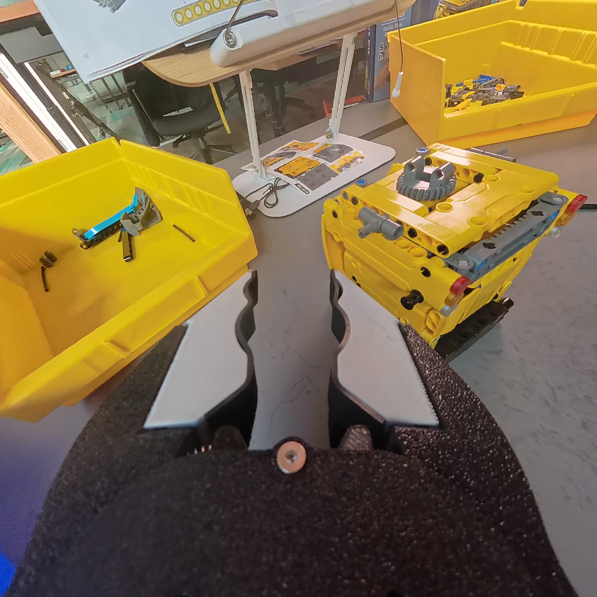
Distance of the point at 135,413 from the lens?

6.4 centimeters.

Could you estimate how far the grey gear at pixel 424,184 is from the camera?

13.1 centimeters.

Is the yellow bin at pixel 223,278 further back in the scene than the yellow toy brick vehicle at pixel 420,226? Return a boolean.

True

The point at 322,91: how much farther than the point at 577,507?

276.9 centimeters.

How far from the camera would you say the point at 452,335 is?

16.0 centimeters.

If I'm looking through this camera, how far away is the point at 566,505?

12.1 centimeters.

